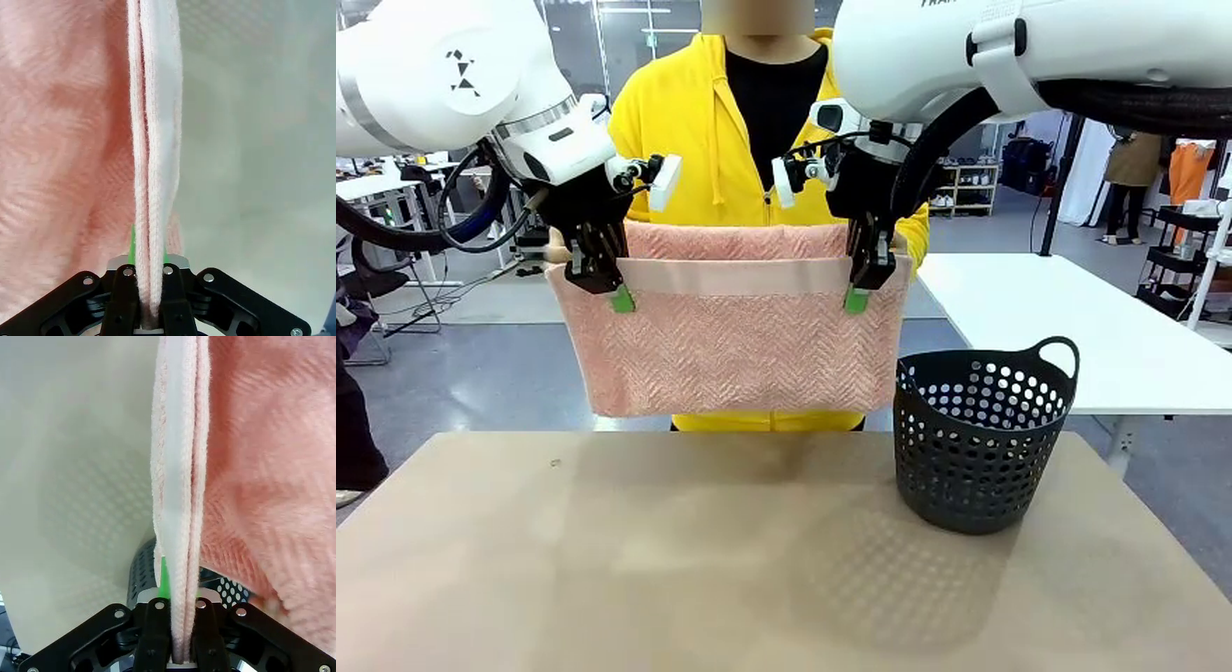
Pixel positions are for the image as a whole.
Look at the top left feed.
Looking at this photo, what's the depth of the surface at 233,187? A rough figure will do.
=> about 478 millimetres
What distance is the surface at 187,190 from the camera at? A rough figure will do.
=> about 499 millimetres
For this image, determine the depth of the surface at 218,125. A rough figure will do.
=> about 464 millimetres
What's the z-distance of the surface at 329,72 from the camera? A rough figure will do.
=> about 396 millimetres
How far do you reckon the surface at 196,159 is from the surface at 187,190? A rough figure will do.
=> about 63 millimetres
How far is the surface at 335,48 from the surface at 207,125? A rough figure will do.
=> about 313 millimetres
Less than 1000 millimetres between the lens and the surface at 207,125?
=> yes
how far between the surface at 218,125 and the surface at 233,187
A rough figure will do.
=> about 121 millimetres
